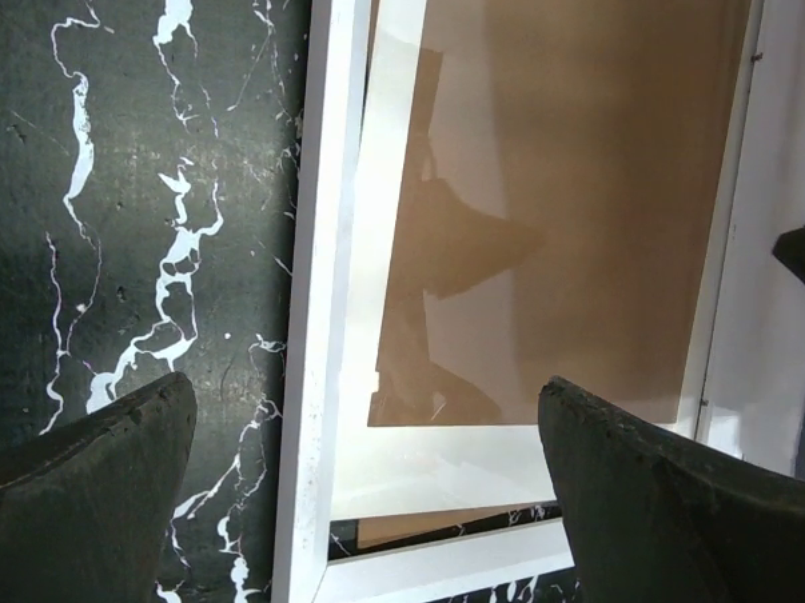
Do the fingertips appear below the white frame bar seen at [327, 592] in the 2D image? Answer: no
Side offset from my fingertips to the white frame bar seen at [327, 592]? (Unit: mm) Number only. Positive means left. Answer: +20
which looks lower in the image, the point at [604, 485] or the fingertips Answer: the point at [604, 485]
